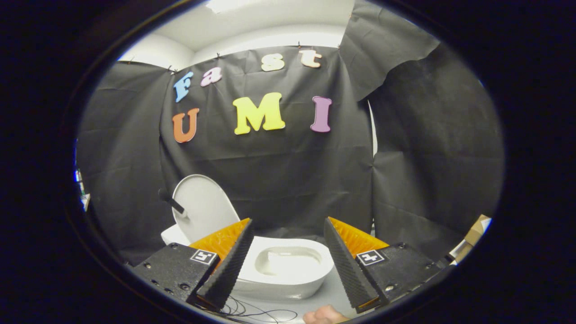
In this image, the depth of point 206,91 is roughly 100.8 cm.
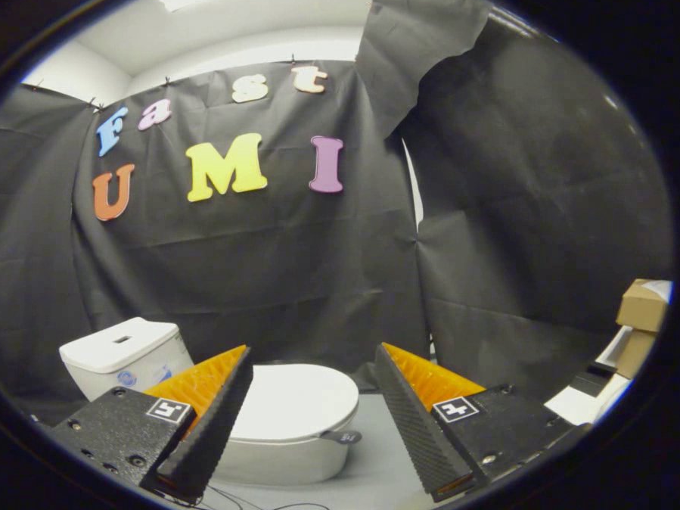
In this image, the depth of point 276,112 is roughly 98.6 cm.
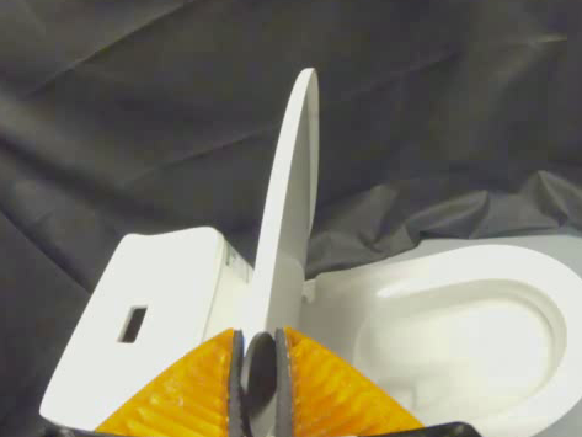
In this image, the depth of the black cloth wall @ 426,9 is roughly 70.2 cm.
